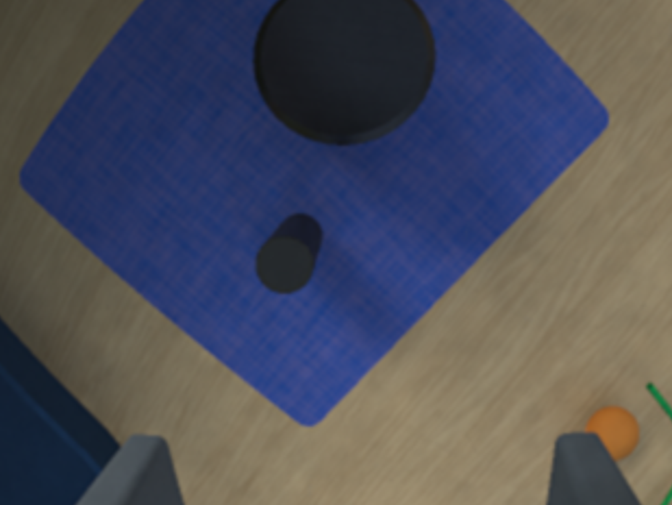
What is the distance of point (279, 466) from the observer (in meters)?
0.386

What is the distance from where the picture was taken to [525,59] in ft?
1.078

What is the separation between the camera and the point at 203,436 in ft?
1.256

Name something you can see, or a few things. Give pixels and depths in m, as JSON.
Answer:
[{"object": "ball", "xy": [616, 429], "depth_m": 0.337}, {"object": "can", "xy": [344, 57], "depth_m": 0.227}, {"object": "cylinder", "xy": [290, 253], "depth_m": 0.270}]

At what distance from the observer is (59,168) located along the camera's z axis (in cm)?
34.9

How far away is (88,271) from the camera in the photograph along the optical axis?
363 mm

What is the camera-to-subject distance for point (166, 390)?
0.377 meters

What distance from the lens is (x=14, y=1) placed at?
32.9 cm

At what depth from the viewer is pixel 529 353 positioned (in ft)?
1.197
